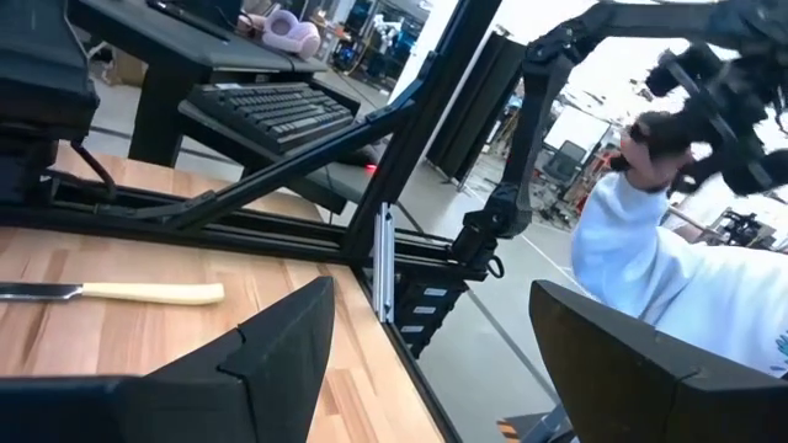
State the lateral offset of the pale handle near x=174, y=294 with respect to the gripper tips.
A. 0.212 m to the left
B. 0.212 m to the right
A
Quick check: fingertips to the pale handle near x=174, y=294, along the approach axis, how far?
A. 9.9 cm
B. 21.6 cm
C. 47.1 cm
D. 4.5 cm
B
